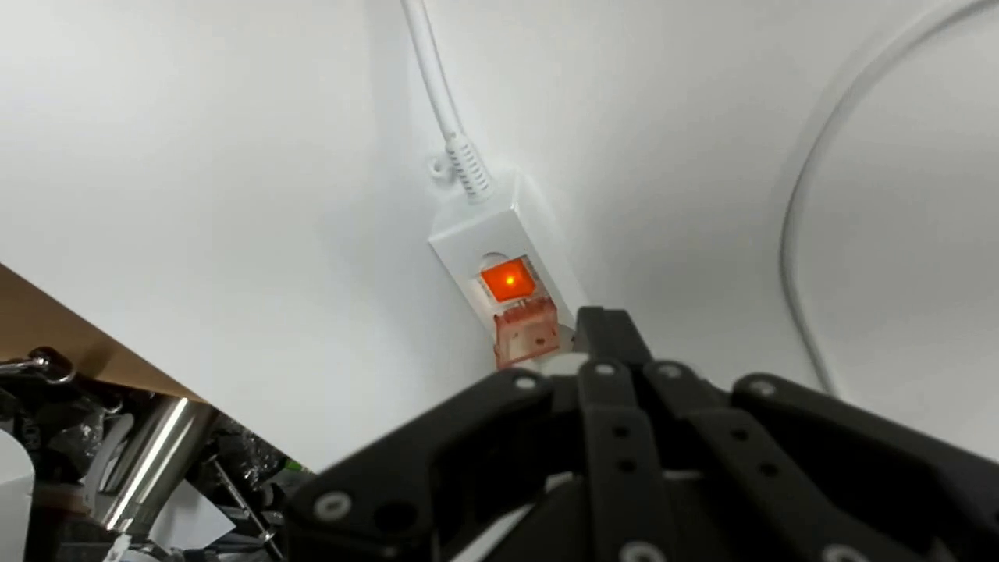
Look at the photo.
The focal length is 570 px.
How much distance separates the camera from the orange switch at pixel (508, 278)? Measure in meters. around 0.272 m
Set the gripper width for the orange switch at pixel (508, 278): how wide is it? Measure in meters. around 0.021 m
